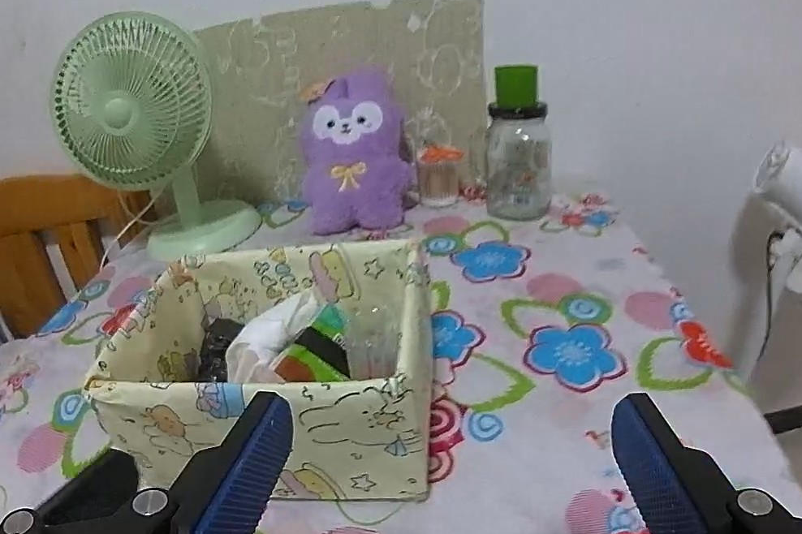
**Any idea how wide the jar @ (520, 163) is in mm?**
About 75 mm.

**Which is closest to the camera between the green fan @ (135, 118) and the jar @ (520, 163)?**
The green fan.

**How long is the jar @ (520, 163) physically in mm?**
About 137 mm.

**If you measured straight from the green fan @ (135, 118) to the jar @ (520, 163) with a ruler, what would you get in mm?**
About 447 mm.

